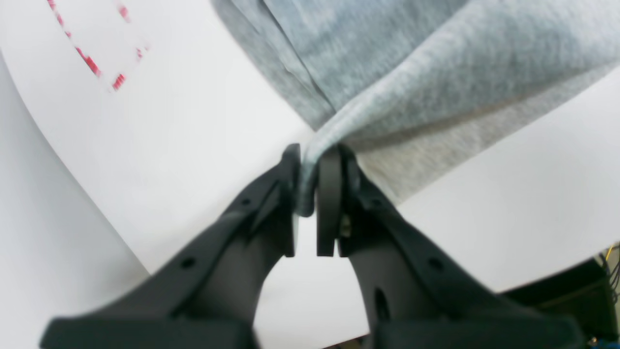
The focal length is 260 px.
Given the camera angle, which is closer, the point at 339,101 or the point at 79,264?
the point at 339,101

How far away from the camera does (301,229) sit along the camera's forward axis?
0.866ft

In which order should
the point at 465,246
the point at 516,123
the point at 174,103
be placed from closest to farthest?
the point at 516,123 → the point at 465,246 → the point at 174,103

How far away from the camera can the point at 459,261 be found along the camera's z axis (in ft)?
0.726

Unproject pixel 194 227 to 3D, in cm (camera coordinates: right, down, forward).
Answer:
(-14.4, 6.0, 31.4)

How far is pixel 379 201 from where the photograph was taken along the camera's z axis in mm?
85

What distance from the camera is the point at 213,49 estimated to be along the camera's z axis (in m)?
0.236

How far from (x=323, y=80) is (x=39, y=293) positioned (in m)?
0.478

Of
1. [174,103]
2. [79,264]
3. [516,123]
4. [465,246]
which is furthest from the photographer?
[79,264]

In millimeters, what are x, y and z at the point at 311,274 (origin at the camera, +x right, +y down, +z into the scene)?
(-4, 102, 278)

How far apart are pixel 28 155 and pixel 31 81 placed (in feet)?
0.393

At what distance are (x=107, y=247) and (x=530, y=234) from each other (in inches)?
20.20

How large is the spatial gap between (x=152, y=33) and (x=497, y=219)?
1.137 feet

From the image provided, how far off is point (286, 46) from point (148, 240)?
1.007 feet

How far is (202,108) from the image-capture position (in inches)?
10.19

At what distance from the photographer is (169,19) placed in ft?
0.787

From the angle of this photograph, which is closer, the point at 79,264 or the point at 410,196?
the point at 410,196

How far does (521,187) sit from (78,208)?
0.538m

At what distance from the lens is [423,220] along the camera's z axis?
0.222 m

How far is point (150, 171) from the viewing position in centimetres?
30.8

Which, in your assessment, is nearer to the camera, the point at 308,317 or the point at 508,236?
the point at 508,236

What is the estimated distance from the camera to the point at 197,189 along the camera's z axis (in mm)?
294

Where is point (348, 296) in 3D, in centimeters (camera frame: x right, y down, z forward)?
(3.5, 12.3, 27.1)
